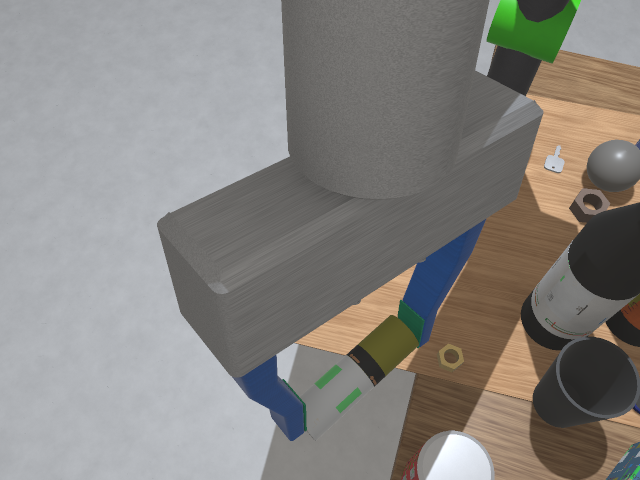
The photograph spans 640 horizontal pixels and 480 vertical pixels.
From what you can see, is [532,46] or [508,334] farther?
[508,334]

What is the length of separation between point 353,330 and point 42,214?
1472 millimetres

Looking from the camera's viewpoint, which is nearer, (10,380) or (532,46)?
(532,46)

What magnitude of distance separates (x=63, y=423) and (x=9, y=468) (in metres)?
0.158

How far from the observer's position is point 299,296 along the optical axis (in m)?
0.184

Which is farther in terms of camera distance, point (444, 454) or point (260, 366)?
point (444, 454)

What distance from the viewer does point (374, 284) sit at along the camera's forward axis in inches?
8.34

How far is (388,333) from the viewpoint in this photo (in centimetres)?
29.3

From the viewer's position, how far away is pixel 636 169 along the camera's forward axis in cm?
73.0

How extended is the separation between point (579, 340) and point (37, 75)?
210.0 centimetres

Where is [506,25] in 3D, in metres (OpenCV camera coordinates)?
(0.199, -0.229, 0.633)

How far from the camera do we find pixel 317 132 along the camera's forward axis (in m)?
0.167

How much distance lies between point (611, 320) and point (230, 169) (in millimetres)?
1425

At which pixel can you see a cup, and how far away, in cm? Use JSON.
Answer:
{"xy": [587, 383], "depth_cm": 63.1}

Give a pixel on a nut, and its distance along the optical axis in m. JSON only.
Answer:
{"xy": [593, 200], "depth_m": 0.764}

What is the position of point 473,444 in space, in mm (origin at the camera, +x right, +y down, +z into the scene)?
(133, 178, 515)

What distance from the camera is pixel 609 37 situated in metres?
2.209

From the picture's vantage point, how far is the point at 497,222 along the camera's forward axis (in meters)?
0.758

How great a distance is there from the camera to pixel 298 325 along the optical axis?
194 millimetres
